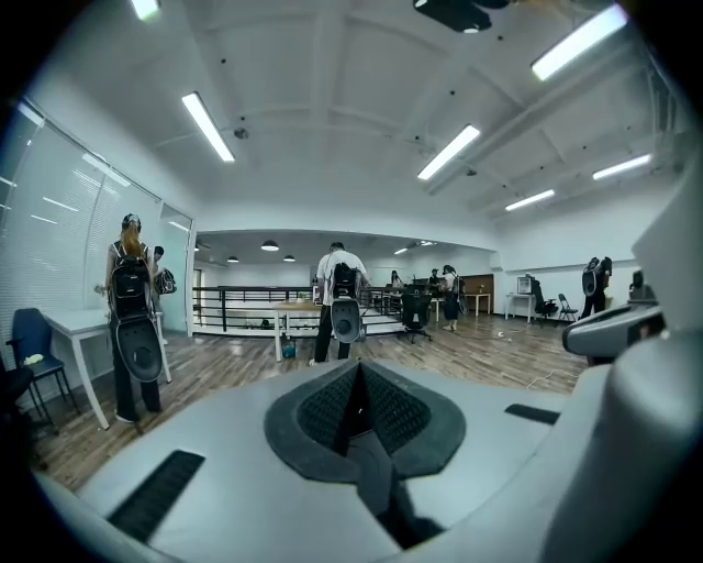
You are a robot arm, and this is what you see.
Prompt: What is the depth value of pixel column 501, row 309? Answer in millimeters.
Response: Pixel column 501, row 309 sits about 4438 millimeters away.

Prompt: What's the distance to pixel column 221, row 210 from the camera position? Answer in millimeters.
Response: 2801 millimeters from the camera.

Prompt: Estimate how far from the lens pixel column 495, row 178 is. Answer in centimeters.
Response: The depth is 282.3 centimeters.

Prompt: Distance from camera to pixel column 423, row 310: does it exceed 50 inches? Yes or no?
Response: Yes

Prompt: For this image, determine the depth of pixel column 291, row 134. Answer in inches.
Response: I'd say 91.0 inches.

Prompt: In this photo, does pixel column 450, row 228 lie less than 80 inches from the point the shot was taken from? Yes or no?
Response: No

